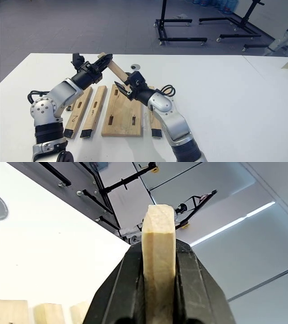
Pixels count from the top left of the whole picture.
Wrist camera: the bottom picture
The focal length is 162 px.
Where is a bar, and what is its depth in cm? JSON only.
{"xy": [156, 230], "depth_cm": 6.3}
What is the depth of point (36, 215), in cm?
34.8
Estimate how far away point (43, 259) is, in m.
0.31
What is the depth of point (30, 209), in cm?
34.1
